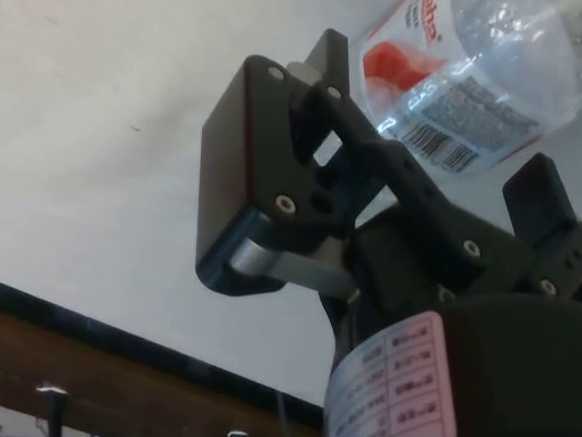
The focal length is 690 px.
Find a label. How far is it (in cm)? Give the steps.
Position in the image: (435, 103)
Edges: (398, 9), (478, 164)
Size in the image = sqrt((478 - 398)**2 + (164 - 9)**2) = 174 px
Physical size ~ 6.3 cm
Distance from the camera = focal length * physical size / size in the image = 690 * 6.3 / 174 = 25.0 cm
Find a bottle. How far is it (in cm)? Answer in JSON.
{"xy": [519, 31], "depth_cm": 21.2}
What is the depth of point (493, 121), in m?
0.237
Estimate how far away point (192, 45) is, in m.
0.313
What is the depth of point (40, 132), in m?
0.385
